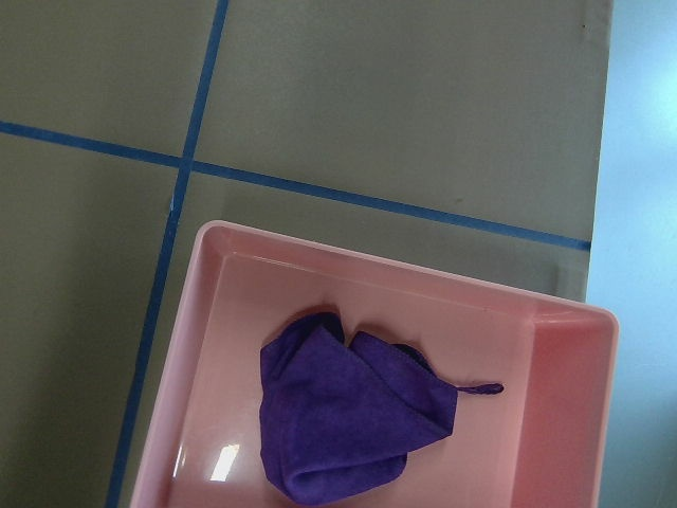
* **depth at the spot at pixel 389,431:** 15.8 in.
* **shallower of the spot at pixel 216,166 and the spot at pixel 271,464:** The spot at pixel 271,464.
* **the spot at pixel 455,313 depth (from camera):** 18.2 in.
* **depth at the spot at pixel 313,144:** 18.3 in.
